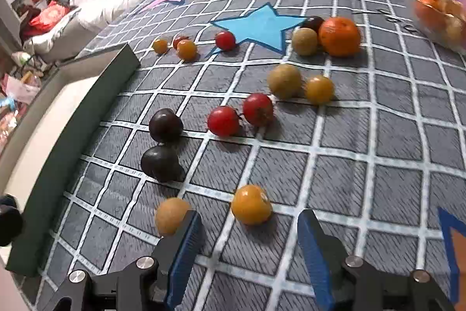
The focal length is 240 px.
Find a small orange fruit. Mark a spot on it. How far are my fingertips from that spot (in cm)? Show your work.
Where the fingertips would meet: pixel (250, 222), depth ~ 12.9 cm
Small orange fruit: pixel (250, 207), depth ~ 12.4 cm
Ahead = object depth - fingertip depth = 12.4 - 12.9 = -0.5 cm
Right of the fingertips ~ 0.0 cm
Down from the fingertips ~ -1.0 cm
Total distance = sqrt(ahead**2 + right**2 + down**2) = sqrt((-0.5)**2 + 0.0**2 + (-1.0)**2) = 1.1 cm
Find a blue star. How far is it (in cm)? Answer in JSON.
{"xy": [264, 27], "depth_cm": 24.5}
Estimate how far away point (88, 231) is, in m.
0.158
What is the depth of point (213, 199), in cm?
15.0
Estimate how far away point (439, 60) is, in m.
0.170
